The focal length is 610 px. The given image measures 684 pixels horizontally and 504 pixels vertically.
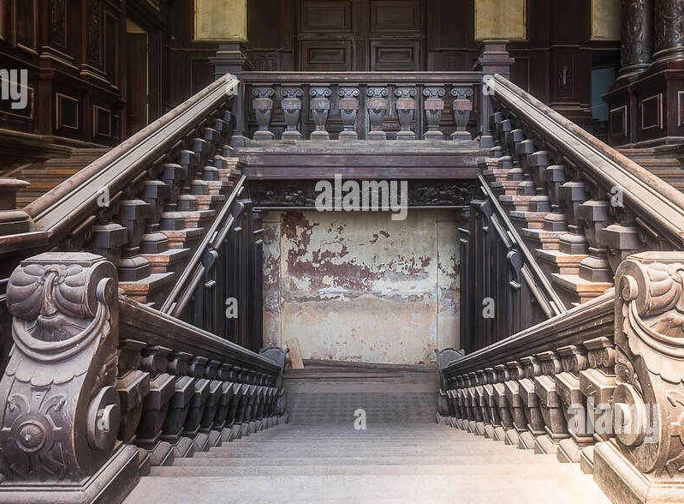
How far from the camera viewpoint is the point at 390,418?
23.0ft

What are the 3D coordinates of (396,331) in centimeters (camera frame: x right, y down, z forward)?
(73, 104, 807)

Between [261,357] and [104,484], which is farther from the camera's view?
[261,357]

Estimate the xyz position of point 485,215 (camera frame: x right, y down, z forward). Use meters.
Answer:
(1.32, -0.34, 5.57)

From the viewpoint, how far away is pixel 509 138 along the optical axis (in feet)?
16.7

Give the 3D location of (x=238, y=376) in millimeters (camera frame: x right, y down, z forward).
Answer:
(-769, 927, 4613)

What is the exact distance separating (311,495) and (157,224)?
221 centimetres

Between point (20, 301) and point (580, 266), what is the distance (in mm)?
2643

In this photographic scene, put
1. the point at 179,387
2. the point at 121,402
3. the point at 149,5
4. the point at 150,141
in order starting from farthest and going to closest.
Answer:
the point at 149,5
the point at 150,141
the point at 179,387
the point at 121,402

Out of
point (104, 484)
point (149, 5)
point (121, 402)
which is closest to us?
point (104, 484)

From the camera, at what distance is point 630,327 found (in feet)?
6.32

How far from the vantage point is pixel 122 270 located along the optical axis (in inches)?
124

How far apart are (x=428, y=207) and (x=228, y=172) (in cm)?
227

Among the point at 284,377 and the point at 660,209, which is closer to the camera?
the point at 660,209

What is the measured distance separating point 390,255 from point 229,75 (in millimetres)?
3288

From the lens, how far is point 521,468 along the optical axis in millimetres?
2353

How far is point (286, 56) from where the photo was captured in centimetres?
1097

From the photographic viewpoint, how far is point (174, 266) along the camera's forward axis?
11.9 feet

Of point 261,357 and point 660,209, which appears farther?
point 261,357

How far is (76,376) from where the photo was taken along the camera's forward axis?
74.9 inches

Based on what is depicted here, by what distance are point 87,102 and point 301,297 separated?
3679mm

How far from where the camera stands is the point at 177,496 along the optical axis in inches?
82.2

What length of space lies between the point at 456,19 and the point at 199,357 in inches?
368
